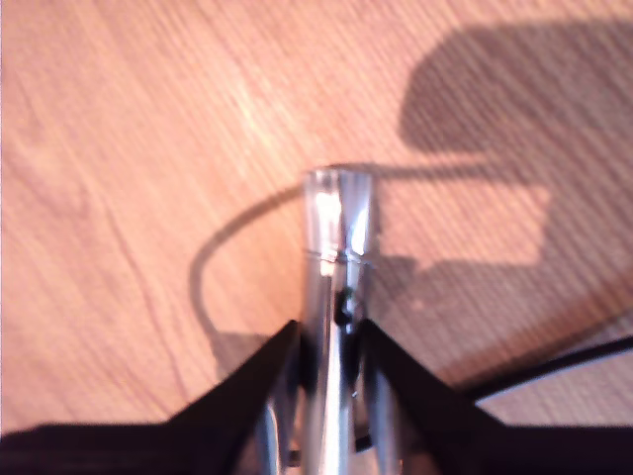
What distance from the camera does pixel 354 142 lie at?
120mm

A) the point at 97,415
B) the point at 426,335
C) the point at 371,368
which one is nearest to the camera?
the point at 371,368

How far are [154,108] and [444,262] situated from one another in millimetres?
93

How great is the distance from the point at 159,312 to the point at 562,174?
0.407 ft

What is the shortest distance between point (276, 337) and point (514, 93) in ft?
0.279

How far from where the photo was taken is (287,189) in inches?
5.02

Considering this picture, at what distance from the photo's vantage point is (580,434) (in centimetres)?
5.5

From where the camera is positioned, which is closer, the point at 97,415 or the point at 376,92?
the point at 376,92

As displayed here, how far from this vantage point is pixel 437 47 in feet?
0.363

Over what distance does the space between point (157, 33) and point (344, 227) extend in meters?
0.073

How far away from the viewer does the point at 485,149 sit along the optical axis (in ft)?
0.377

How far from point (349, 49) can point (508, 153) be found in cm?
4.8

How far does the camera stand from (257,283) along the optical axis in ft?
0.450

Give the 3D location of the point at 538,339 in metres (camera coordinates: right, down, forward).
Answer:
(0.060, 0.028, 0.125)

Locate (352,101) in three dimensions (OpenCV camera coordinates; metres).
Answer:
(0.008, -0.036, 0.118)

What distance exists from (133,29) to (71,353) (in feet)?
0.359

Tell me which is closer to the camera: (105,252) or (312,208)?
(312,208)

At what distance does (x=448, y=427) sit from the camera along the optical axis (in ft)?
0.246

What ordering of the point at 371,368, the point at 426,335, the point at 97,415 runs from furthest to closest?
the point at 97,415 → the point at 426,335 → the point at 371,368

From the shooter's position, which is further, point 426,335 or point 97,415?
point 97,415

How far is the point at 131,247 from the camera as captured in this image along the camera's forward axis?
14.2cm

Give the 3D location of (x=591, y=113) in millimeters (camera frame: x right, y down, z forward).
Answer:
(64, -30, 108)

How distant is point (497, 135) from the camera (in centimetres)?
11.3
